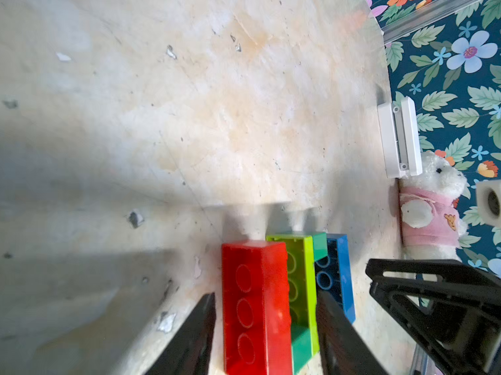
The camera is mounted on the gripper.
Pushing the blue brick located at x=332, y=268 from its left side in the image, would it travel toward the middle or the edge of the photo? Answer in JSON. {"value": "the edge"}
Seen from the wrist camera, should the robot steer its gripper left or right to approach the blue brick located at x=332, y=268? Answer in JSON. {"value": "right"}
